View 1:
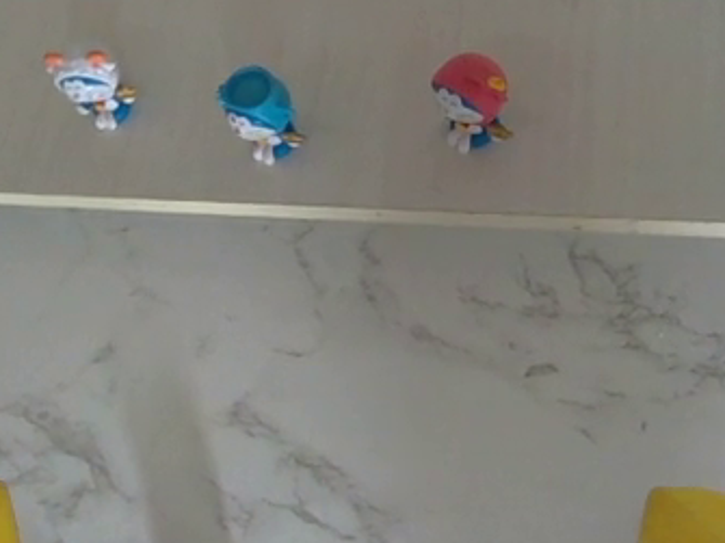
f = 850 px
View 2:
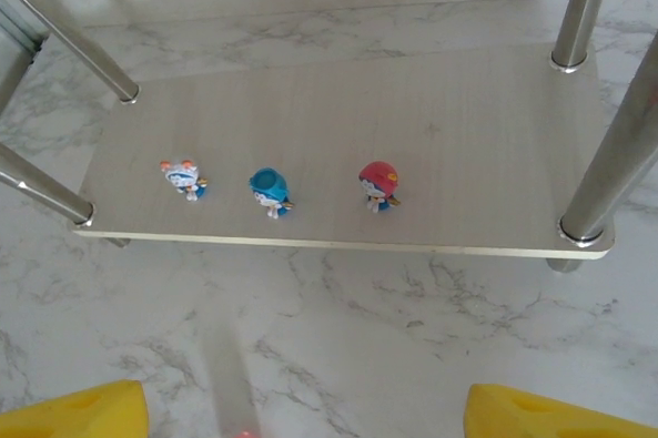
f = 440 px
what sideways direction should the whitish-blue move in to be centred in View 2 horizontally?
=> right
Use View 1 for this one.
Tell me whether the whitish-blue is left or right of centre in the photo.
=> left
